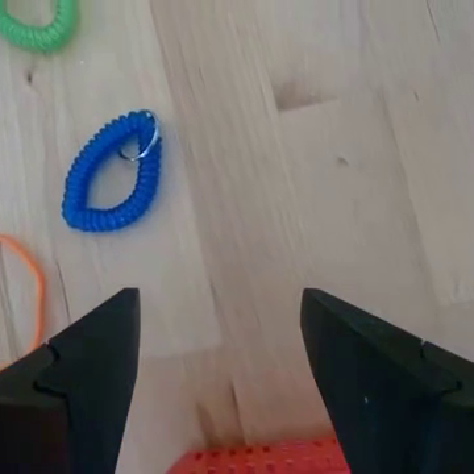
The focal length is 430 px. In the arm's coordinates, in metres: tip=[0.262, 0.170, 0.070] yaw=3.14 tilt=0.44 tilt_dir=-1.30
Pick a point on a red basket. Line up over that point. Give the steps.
Red basket: at (300, 456)
Where the gripper would land: (234, 288)
Gap right in the picture: about 0.025 m
Gap up in the picture: about -0.062 m
Picture right, in the arm's axes = (cos(yaw), sin(yaw)) = (cos(3.14), sin(3.14)) = (-1.000, 0.002)
Picture up, in the arm's axes = (-sin(yaw), cos(yaw)) = (-0.002, -1.000)
Move = gap right * picture right + gap up * picture up = 0.025 * (-1.000, 0.002) + (-0.062) * (-0.002, -1.000) = (-0.025, 0.062) m
New position = tip + move = (0.262, 0.170) + (-0.025, 0.062) = (0.237, 0.232) m
Length of the move = sqrt((-0.025)^2 + 0.062^2) = 0.067 m
Already lined up (within 0.02 m)? 0.067 >= 0.02, so no
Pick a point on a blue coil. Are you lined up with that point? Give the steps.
Blue coil: at (87, 219)
Where the gripper would land: (234, 288)
Gap right in the picture: about -0.065 m
Gap up in the picture: about 0.031 m
Picture right, in the arm's axes = (cos(yaw), sin(yaw)) = (cos(3.14), sin(3.14)) = (-1.000, 0.002)
Picture up, in the arm's axes = (-sin(yaw), cos(yaw)) = (-0.002, -1.000)
Move = gap right * picture right + gap up * picture up = -0.065 * (-1.000, 0.002) + 0.031 * (-0.002, -1.000) = (0.065, -0.031) m
New position = tip + move = (0.262, 0.170) + (0.065, -0.031) = (0.327, 0.139) m
Length of the move = sqrt(0.065^2 + (-0.031)^2) = 0.072 m
Lined up (within 0.02 m)? 0.072 >= 0.02, so no
